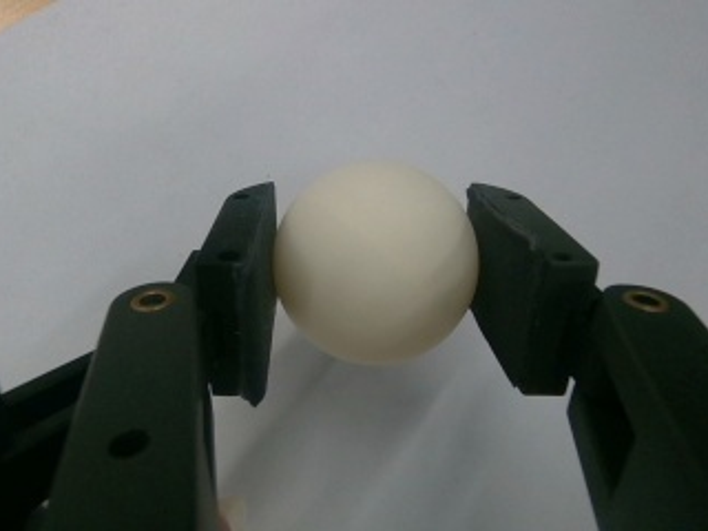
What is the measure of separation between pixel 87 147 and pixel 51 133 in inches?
0.52

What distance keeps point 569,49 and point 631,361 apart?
0.560 ft

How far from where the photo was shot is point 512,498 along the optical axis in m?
0.12

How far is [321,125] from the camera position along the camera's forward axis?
0.16m

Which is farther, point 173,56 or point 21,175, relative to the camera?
point 173,56

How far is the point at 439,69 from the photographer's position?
0.18 meters

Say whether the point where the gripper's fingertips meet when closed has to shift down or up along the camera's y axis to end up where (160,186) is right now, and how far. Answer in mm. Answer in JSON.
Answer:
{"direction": "up", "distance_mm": 20}

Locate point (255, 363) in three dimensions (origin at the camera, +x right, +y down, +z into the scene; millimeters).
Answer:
(-18, 18, 86)

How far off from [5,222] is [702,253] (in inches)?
8.46

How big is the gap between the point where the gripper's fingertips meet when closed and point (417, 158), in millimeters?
65

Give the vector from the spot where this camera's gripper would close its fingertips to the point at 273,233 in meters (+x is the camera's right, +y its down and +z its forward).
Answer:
(-0.020, -0.003, 0.000)

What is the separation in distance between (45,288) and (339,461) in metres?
0.09

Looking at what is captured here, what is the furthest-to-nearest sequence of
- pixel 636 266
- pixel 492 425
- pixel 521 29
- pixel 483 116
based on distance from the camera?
pixel 521 29 > pixel 483 116 > pixel 636 266 > pixel 492 425

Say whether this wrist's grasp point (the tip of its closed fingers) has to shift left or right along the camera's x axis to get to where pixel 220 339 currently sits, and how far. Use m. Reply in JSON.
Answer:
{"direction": "left", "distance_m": 0.025}

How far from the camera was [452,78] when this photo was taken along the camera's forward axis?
0.590ft

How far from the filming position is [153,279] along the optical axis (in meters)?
0.13

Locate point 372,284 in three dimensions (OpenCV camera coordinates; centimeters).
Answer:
(0.3, 0.3, 8.2)

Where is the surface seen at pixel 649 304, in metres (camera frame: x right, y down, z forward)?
(0.047, 0.006, 0.078)

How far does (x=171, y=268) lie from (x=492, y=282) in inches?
3.46

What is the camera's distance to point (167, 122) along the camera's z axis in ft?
0.52

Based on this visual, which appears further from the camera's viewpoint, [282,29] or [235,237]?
[282,29]

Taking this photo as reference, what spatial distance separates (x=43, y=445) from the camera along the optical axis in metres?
0.06

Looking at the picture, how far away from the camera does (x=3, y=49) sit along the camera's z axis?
164mm

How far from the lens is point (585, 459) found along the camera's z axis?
0.250 ft

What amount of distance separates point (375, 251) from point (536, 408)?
7.7cm

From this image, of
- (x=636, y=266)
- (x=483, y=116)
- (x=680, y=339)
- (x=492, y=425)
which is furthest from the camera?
(x=483, y=116)

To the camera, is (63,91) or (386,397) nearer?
(386,397)
